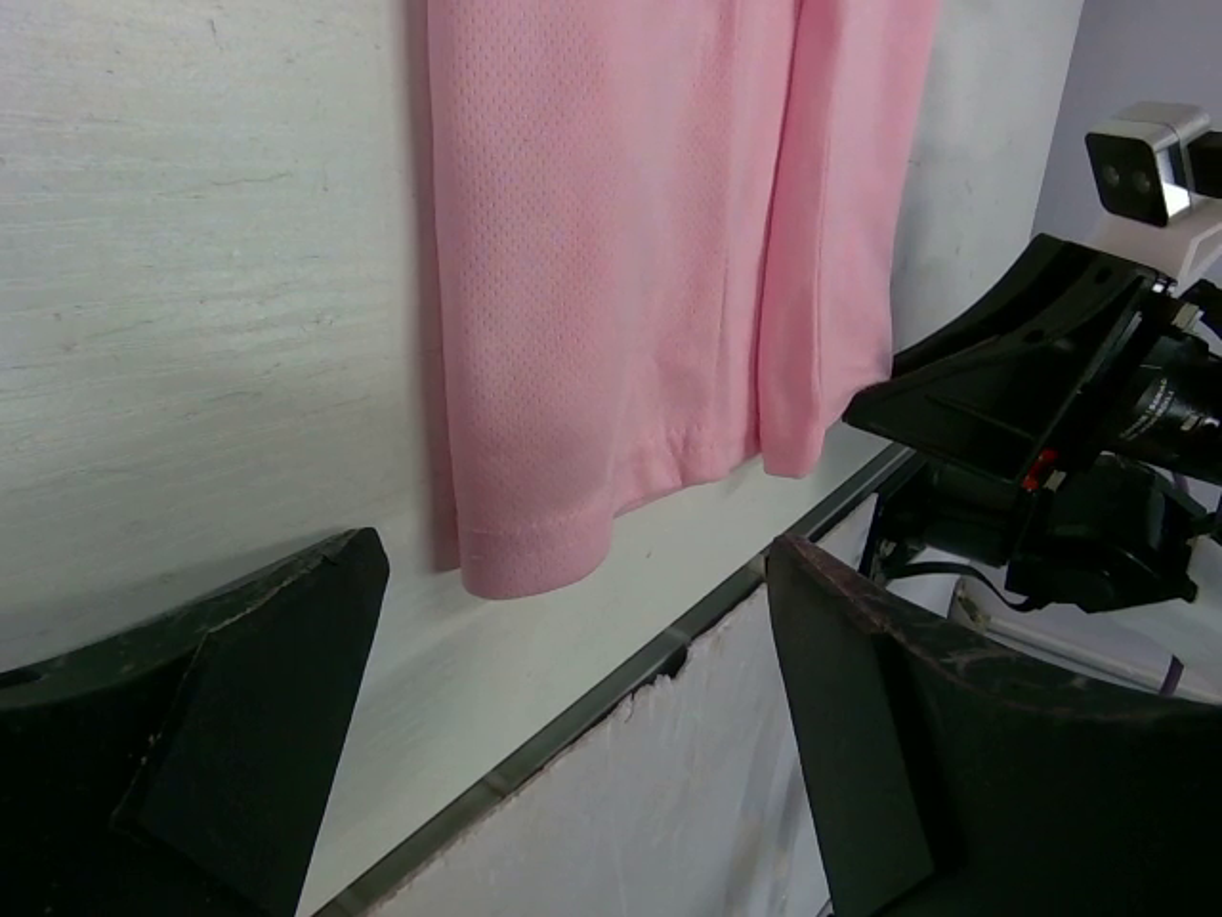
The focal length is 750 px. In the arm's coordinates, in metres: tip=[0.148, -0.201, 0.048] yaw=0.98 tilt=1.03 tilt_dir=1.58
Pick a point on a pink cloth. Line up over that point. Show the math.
Pink cloth: pixel (669, 176)
Where the gripper would land: (501, 525)
Offset right in the image ~ 0.068 m
Offset up in the image ~ 0.069 m
Image right, in the arm's axes = (cos(yaw), sin(yaw)) = (cos(0.98), sin(0.98)) = (0.557, 0.830)
Image up, in the arm's axes = (-sin(yaw), cos(yaw)) = (-0.830, 0.557)
Move = offset right * image right + offset up * image up = 0.068 * (0.557, 0.830) + 0.069 * (-0.830, 0.557) = (-0.019, 0.095) m
Target = tip + move = (0.148, -0.201) + (-0.019, 0.095) = (0.129, -0.106) m
Distance to move = sqrt((-0.019)**2 + 0.095**2) = 0.097 m
Lined up already (within 0.02 m)? 0.097 >= 0.02, so no
